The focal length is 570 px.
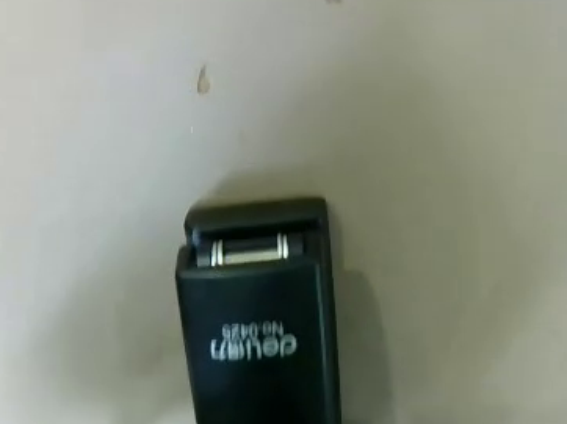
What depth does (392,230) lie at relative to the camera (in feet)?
0.446

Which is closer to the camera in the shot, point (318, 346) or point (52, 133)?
point (318, 346)

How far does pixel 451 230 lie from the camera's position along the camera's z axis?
13.6 centimetres

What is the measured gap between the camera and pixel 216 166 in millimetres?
131

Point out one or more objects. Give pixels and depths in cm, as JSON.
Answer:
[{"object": "stapler", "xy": [257, 354], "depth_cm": 10.6}]

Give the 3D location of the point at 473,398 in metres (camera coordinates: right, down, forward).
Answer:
(0.057, 0.053, 0.153)

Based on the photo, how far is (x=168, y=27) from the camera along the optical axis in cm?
12.0

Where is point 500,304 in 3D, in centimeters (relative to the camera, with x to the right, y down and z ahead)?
(5.8, 2.3, 14.2)

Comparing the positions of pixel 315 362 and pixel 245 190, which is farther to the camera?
pixel 245 190

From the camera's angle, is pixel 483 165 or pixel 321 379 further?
pixel 483 165

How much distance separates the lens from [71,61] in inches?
4.81

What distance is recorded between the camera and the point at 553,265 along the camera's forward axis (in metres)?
0.138

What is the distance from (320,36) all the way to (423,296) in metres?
0.069

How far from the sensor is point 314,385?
0.108 m

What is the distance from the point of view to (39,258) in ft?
0.457

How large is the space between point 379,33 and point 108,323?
100 millimetres

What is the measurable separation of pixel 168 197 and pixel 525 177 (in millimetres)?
87

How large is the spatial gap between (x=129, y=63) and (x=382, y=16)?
5.7cm
